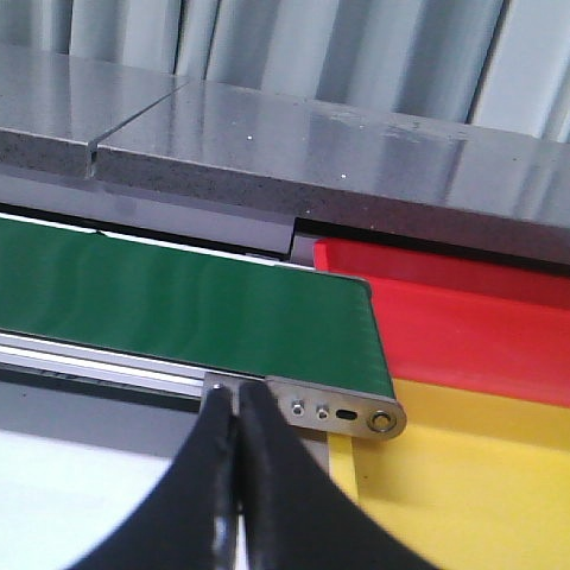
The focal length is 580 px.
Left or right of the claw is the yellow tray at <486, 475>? right
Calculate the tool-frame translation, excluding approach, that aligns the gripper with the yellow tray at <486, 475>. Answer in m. right 0.160; down 0.183
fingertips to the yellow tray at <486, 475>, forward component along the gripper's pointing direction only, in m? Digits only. 0.206
